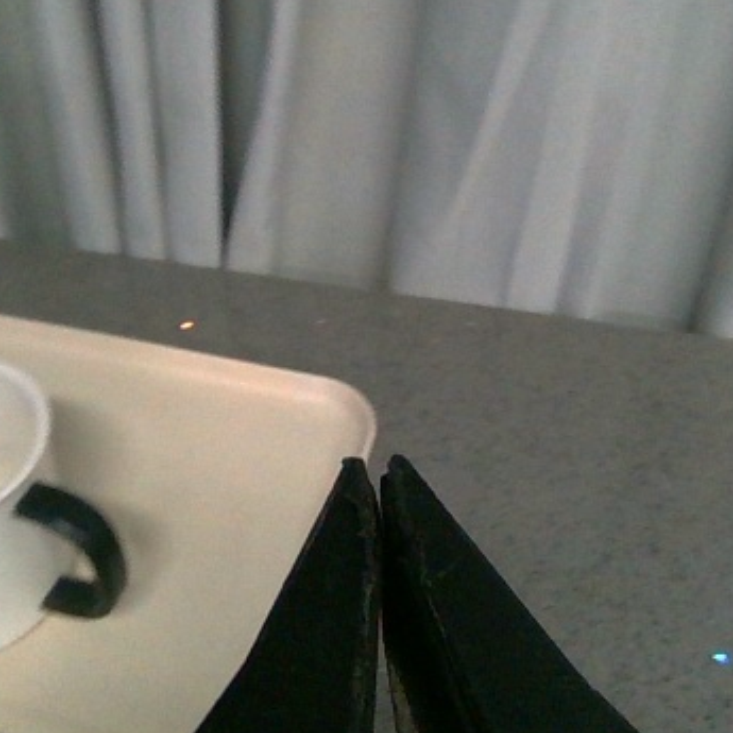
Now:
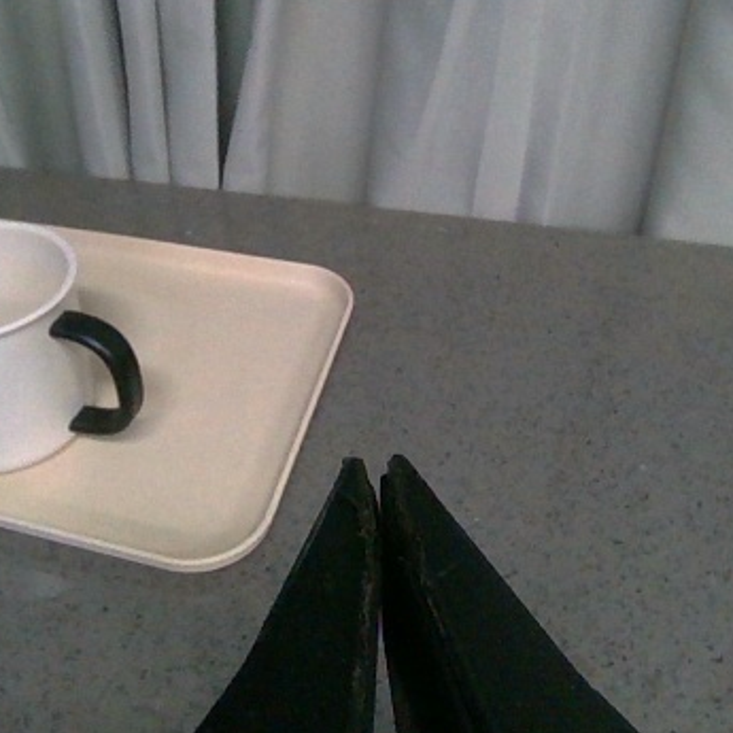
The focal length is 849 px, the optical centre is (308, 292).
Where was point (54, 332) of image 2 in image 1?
[19, 512]
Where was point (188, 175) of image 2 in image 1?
[186, 250]
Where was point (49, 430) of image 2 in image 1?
[16, 612]
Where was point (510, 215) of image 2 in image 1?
[549, 305]
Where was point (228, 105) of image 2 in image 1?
[231, 177]
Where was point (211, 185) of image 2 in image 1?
[212, 263]
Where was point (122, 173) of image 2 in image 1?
[112, 245]
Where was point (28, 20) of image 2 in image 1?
[8, 80]
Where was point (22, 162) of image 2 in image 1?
[1, 230]
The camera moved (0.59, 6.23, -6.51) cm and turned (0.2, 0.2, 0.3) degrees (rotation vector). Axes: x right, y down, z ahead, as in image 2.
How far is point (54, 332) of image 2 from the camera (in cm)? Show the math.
Same point in image 1: (19, 512)
Lens distortion: small
Corrected for the turn = (19, 512) rotated by (-0.2, -0.2, -0.3) degrees = (17, 517)
Disparity in y = 517 - 332 = 185 px
Pixels from centre = 517 - 292 = 225 px
Depth = (focal length * move down - pixels from centre * move ahead) / disparity = (849 * 6.23 - 225 * (-6.51)) / 185 = (5289.27 - (-1464.75)) / 185 = 6754.02 / 185 = 36.5 cm
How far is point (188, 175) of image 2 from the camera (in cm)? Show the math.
Same point in image 1: (186, 250)
Lens distortion: small
Corrected for the turn = (186, 250) rotated by (-0.2, -0.2, -0.3) degrees = (183, 254)
Disparity in y = 254 - 175 = 79 px
Pixels from centre = 254 - 292 = -38 px
Depth = (focal length * move down - pixels from centre * move ahead) / disparity = (849 * 6.23 - (-38) * (-6.51)) / 79 = (5289.27 - 247.38) / 79 = 5041.89 / 79 = 63.8 cm
